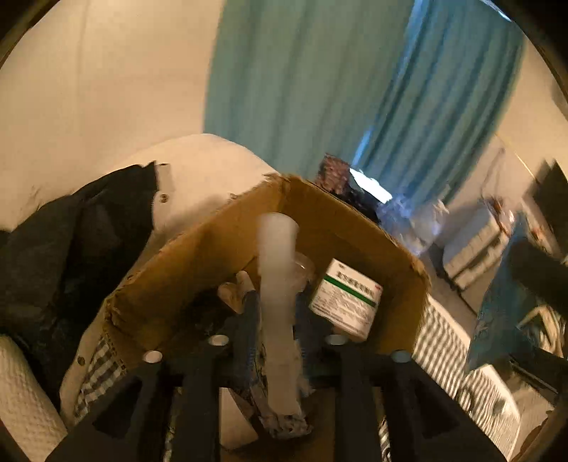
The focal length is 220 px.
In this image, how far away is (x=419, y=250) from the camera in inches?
51.63

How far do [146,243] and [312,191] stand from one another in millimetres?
256

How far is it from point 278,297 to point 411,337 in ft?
0.479

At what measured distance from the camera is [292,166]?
114.6 cm

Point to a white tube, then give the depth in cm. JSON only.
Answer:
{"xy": [277, 284], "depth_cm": 12.9}

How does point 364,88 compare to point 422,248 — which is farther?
point 422,248

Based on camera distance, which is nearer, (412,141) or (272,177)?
(272,177)

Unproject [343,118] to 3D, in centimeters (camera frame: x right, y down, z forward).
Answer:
(42.8, -80.1, 119.6)

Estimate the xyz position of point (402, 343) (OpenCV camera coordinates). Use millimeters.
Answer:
(125, 100, 175)

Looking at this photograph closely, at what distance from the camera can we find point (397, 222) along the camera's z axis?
1376 millimetres

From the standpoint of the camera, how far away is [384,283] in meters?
0.259

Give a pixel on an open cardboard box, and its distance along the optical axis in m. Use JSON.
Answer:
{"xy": [198, 262], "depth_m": 0.223}

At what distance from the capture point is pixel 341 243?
0.901ft

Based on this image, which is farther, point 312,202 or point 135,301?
point 312,202

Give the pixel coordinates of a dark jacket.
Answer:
(64, 249)

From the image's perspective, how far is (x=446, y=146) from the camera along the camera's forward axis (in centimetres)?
125.7

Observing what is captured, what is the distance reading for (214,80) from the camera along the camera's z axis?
51.7 centimetres

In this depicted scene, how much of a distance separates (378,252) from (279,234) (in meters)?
0.161

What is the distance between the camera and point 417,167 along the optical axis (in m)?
1.537

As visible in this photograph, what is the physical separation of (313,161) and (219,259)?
1.196m
